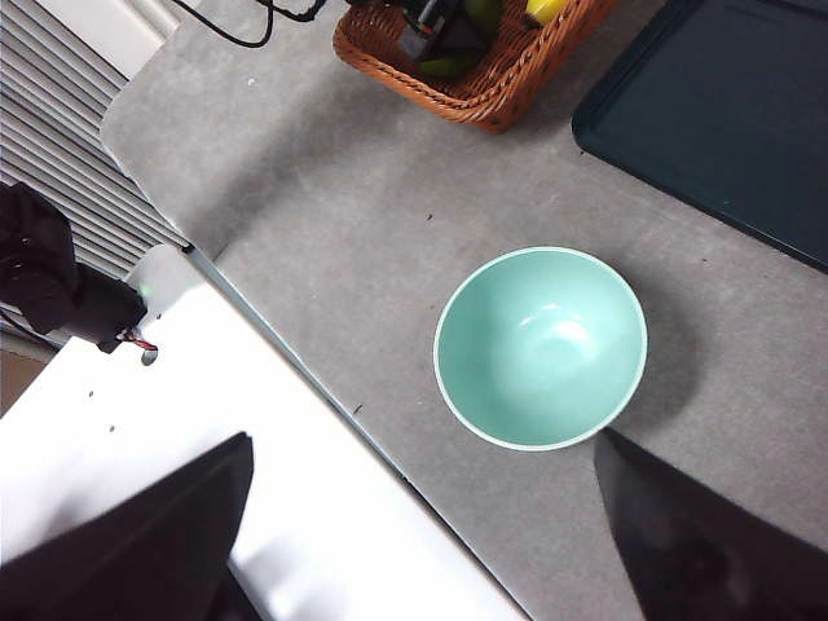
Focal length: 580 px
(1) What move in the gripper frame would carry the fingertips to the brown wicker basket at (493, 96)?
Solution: 0.047 m right; 0.063 m up; 0.320 m forward.
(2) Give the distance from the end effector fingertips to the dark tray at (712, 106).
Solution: 0.370 m.
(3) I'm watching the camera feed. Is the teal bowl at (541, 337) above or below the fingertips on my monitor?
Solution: Above.
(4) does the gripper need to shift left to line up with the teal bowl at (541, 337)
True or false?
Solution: False.
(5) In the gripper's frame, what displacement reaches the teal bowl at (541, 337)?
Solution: 0.076 m right; 0.083 m down; 0.243 m forward.
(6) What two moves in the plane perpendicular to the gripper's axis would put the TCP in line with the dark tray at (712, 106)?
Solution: 0.192 m right; 0.056 m up.
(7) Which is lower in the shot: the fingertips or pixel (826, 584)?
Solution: Pixel (826, 584).
